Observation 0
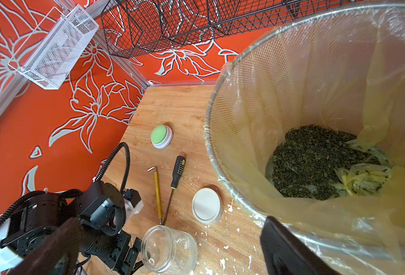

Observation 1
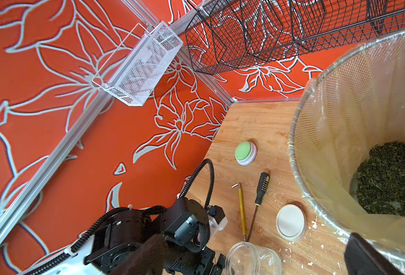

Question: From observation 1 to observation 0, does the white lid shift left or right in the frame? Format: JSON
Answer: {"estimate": "left"}

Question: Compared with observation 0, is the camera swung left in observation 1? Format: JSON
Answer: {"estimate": "yes"}

